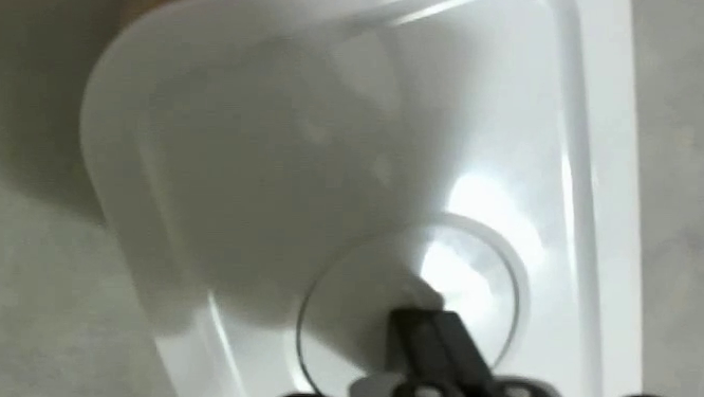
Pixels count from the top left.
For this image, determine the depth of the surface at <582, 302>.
Looks like 0.184 metres.
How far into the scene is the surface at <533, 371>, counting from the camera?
Depth: 0.188 metres.
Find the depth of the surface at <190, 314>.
The camera is 0.165 metres from the surface at <190, 314>.
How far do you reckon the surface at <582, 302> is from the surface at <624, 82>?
Close to 0.051 metres.
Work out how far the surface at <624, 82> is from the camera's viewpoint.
0.165 metres, roughly.
